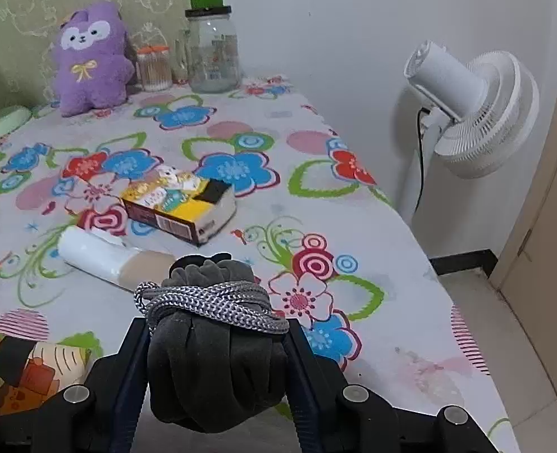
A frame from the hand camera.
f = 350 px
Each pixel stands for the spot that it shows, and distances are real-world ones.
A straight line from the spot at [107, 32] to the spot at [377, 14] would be 53.7 centimeters long.
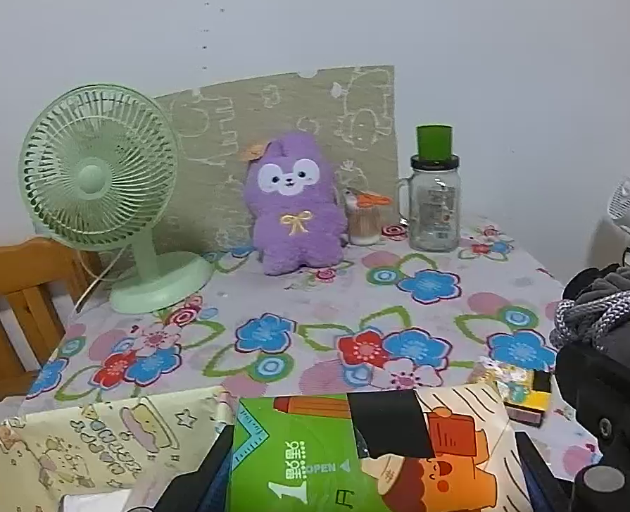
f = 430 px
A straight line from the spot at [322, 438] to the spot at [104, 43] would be 75.0 centimeters long.
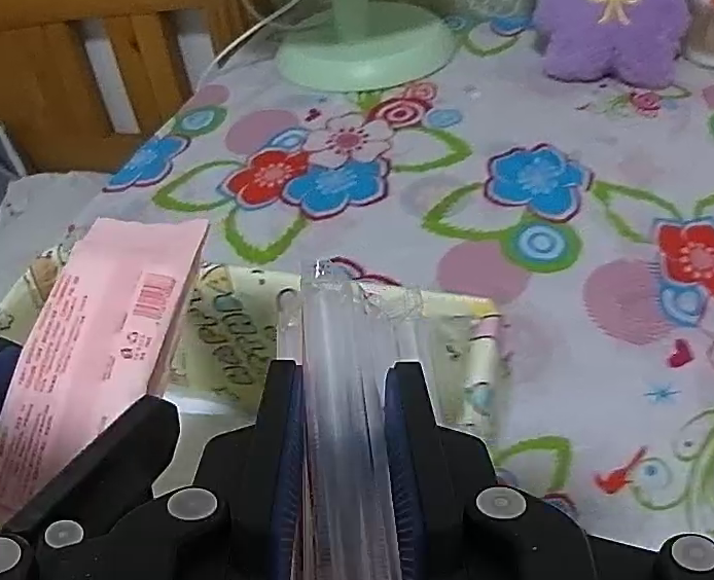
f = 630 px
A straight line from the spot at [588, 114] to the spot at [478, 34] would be 18.5 centimeters long.
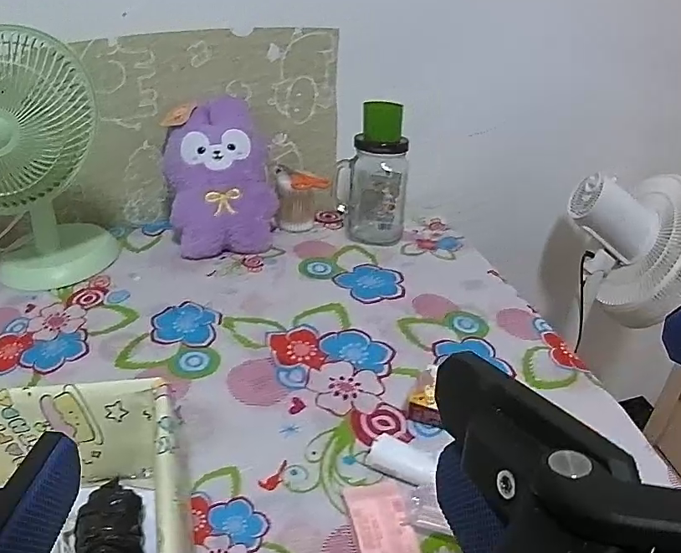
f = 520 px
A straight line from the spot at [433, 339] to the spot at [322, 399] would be 14.8 centimeters long.
